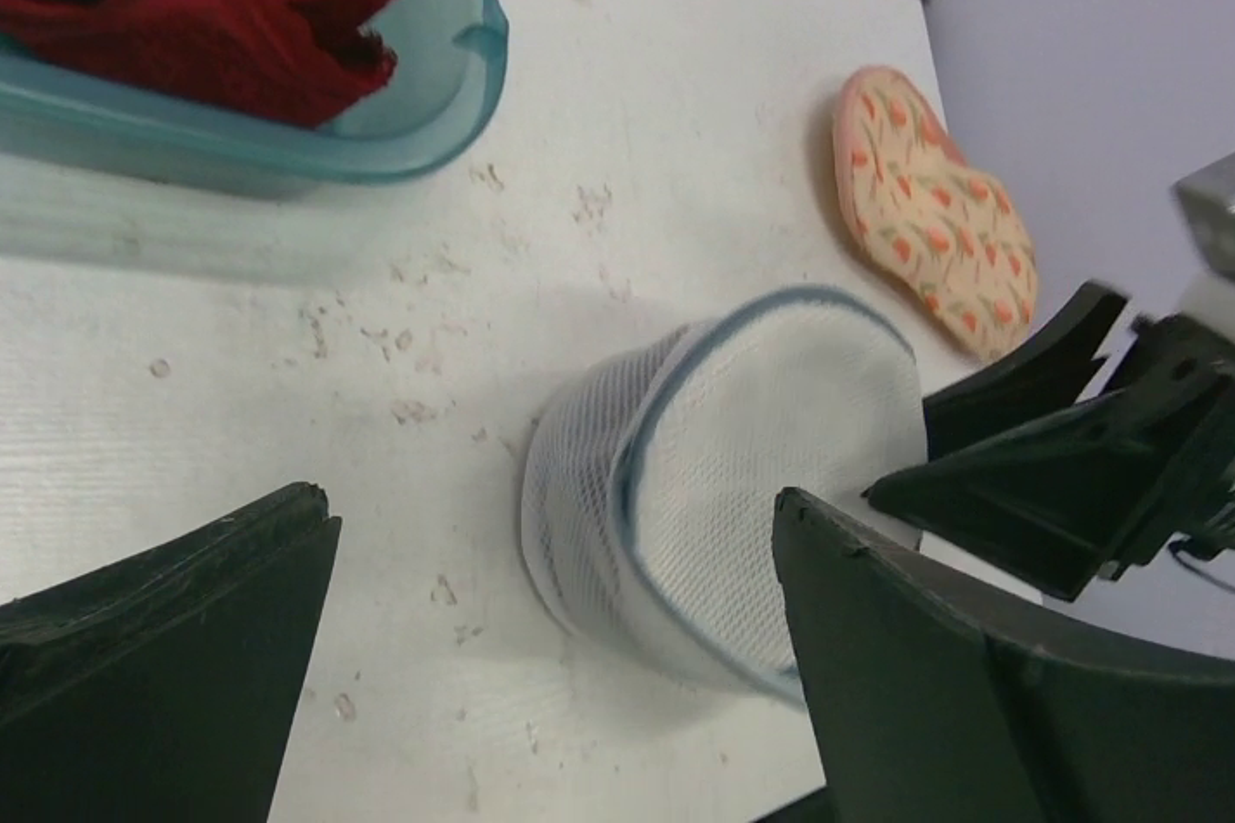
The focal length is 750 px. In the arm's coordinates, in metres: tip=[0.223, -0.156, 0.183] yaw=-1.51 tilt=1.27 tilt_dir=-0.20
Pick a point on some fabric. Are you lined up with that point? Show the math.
Fabric: pixel (264, 52)
Where the gripper would land if it went straight down: (267, 561)
Error right in the picture: about -0.049 m
Error up in the picture: about 0.137 m
Picture right, in the arm's axes = (cos(yaw), sin(yaw)) = (cos(-1.51), sin(-1.51)) = (0.061, -0.998)
Picture up, in the arm's axes = (-sin(yaw), cos(yaw)) = (0.998, 0.061)
Move = error right * picture right + error up * picture up = -0.049 * (0.061, -0.998) + 0.137 * (0.998, 0.061) = (0.134, 0.057) m
Target = tip + move = (0.223, -0.156) + (0.134, 0.057) = (0.357, -0.099) m
Distance to move = sqrt(0.134^2 + 0.057^2) = 0.146 m
Lined up (within 0.02 m)? 0.146 >= 0.02, so no
